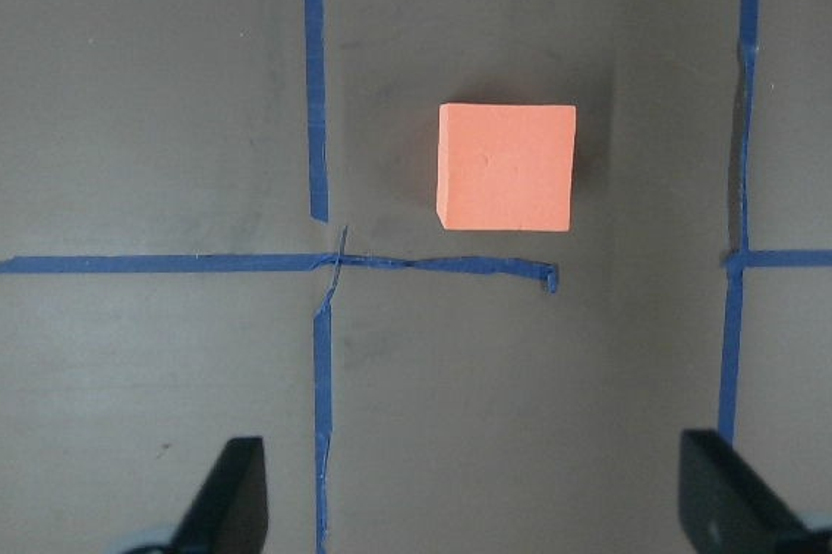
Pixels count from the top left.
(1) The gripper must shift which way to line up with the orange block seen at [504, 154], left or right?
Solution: right
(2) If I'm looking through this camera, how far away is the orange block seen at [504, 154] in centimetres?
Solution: 31.9 centimetres
